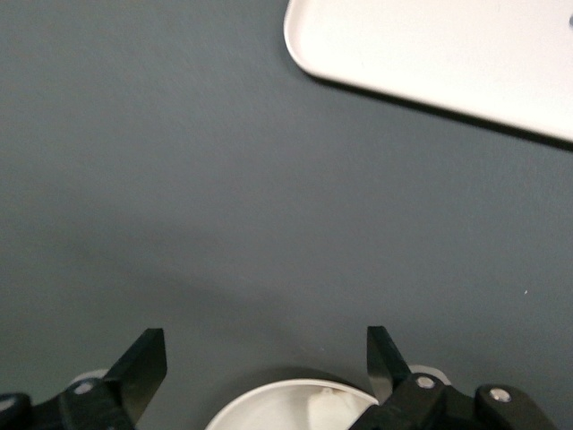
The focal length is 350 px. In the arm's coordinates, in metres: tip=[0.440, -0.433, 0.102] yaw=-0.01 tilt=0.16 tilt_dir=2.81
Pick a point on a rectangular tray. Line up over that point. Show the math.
Rectangular tray: at (448, 53)
Going straight down, the gripper lands at: (298, 291)
Error right in the image ≈ 0.111 m
Error up in the image ≈ 0.174 m
Image right, in the arm's axes = (cos(yaw), sin(yaw)) = (cos(-0.01), sin(-0.01)) = (1.000, -0.010)
Image up, in the arm's axes = (-sin(yaw), cos(yaw)) = (0.010, 1.000)
Move = error right × image right + error up × image up = 0.111 × (1.000, -0.010) + 0.174 × (0.010, 1.000) = (0.113, 0.173) m
Goal = tip + move = (0.440, -0.433) + (0.113, 0.173) = (0.553, -0.260) m
Length of the move = √(0.113² + 0.173²) = 0.207 m
Lined up before the move (within 0.02 m)? 0.207 ≥ 0.02, so no
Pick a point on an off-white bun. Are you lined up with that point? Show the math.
Off-white bun: at (340, 415)
Going straight down, the gripper lands at: (298, 291)
Error right in the image ≈ 0.032 m
Error up in the image ≈ -0.096 m
Image right, in the arm's axes = (cos(yaw), sin(yaw)) = (cos(-0.01), sin(-0.01)) = (1.000, -0.010)
Image up, in the arm's axes = (-sin(yaw), cos(yaw)) = (0.010, 1.000)
Move = error right × image right + error up × image up = 0.032 × (1.000, -0.010) + (-0.096) × (0.010, 1.000) = (0.031, -0.096) m
Goal = tip + move = (0.440, -0.433) + (0.031, -0.096) = (0.471, -0.529) m
Length of the move = √(0.031² + (-0.096)²) = 0.101 m
Lined up (within 0.02 m)? 0.101 ≥ 0.02, so no
